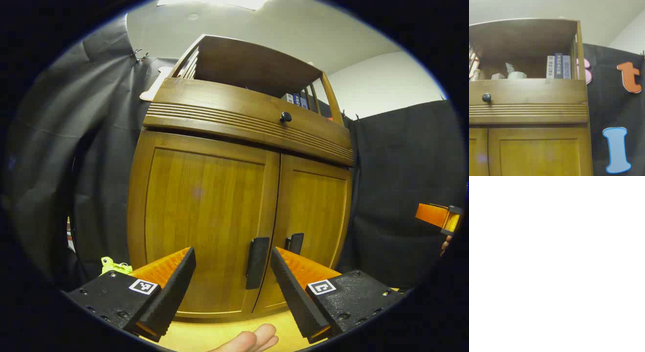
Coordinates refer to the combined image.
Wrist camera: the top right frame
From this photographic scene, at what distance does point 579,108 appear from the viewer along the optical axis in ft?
1.411

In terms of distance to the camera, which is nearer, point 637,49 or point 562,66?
point 562,66

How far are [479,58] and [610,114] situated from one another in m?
0.958

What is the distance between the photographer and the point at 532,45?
0.884 metres

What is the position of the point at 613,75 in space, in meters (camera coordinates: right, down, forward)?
(0.387, -0.114, 1.036)

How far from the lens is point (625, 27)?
7.501 feet

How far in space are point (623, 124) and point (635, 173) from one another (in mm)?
378

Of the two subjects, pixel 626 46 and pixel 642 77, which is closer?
pixel 642 77

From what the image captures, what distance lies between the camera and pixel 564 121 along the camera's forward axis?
40.3 cm

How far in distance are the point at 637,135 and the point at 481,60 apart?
1.183 m

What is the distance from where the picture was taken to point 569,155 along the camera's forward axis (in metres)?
0.367

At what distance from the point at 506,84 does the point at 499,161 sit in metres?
0.249

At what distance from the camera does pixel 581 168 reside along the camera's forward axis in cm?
34.7

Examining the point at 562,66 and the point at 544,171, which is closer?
the point at 544,171

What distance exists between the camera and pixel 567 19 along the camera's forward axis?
0.727 metres

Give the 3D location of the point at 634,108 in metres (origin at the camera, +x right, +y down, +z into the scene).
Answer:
(0.526, 0.141, 0.935)

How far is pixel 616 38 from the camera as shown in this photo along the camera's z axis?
250.9 centimetres
